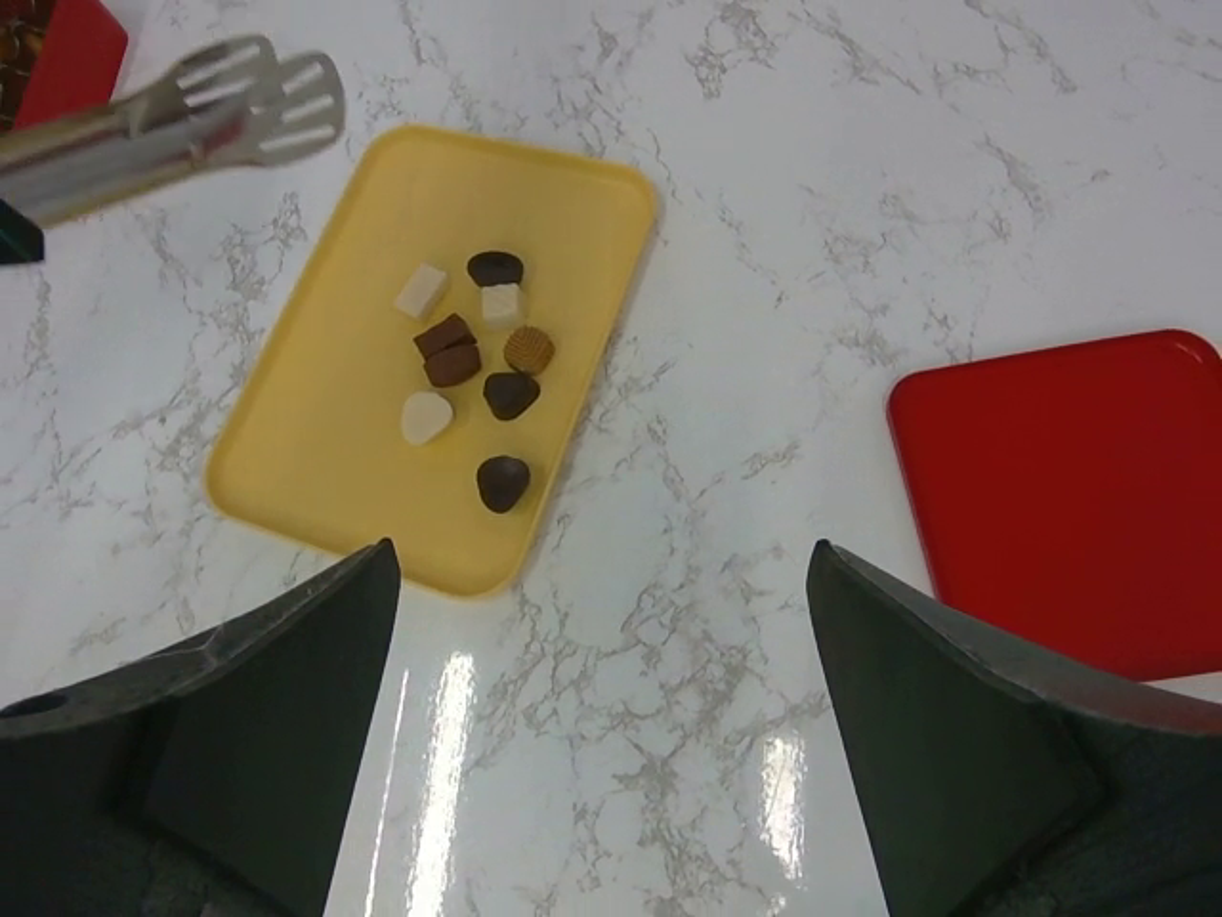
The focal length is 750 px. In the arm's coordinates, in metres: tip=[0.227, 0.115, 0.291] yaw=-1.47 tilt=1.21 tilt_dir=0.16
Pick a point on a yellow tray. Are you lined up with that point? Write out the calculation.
Yellow tray: at (312, 463)
Going straight down, the gripper lands at: (676, 667)
Error right in the image: about -0.226 m
Error up in the image: about 0.127 m
Image right, in the arm's axes = (cos(yaw), sin(yaw)) = (cos(-1.47), sin(-1.47)) = (0.101, -0.995)
Image up, in the arm's axes = (-sin(yaw), cos(yaw)) = (0.995, 0.101)
Move = error right * image right + error up * image up = -0.226 * (0.101, -0.995) + 0.127 * (0.995, 0.101) = (0.104, 0.238) m
New position = tip + move = (0.227, 0.115) + (0.104, 0.238) = (0.331, 0.353) m
Distance to move = sqrt(0.104^2 + 0.238^2) = 0.260 m
Lined up (within 0.02 m)? 0.260 >= 0.02, so no
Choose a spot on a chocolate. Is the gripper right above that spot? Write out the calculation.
Chocolate: at (503, 478)
Going straight down, the gripper lands at: (676, 667)
Error right in the image: about -0.094 m
Error up in the image: about 0.105 m
Image right, in the arm's axes = (cos(yaw), sin(yaw)) = (cos(-1.47), sin(-1.47)) = (0.101, -0.995)
Image up, in the arm's axes = (-sin(yaw), cos(yaw)) = (0.995, 0.101)
Move = error right * image right + error up * image up = -0.094 * (0.101, -0.995) + 0.105 * (0.995, 0.101) = (0.095, 0.104) m
New position = tip + move = (0.227, 0.115) + (0.095, 0.104) = (0.322, 0.219) m
Distance to move = sqrt(0.095^2 + 0.104^2) = 0.141 m
Lined up (within 0.02 m)? 0.141 >= 0.02, so no
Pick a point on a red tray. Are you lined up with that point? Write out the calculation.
Red tray: at (1062, 469)
Going straight down, the gripper lands at: (676, 667)
Error right in the image: about 0.218 m
Error up in the image: about 0.102 m
Image right, in the arm's axes = (cos(yaw), sin(yaw)) = (cos(-1.47), sin(-1.47)) = (0.101, -0.995)
Image up, in the arm's axes = (-sin(yaw), cos(yaw)) = (0.995, 0.101)
Move = error right * image right + error up * image up = 0.218 * (0.101, -0.995) + 0.102 * (0.995, 0.101) = (0.124, -0.207) m
New position = tip + move = (0.227, 0.115) + (0.124, -0.207) = (0.351, -0.092) m
Distance to move = sqrt(0.124^2 + (-0.207)^2) = 0.241 m
Lined up (within 0.02 m)? 0.241 >= 0.02, so no
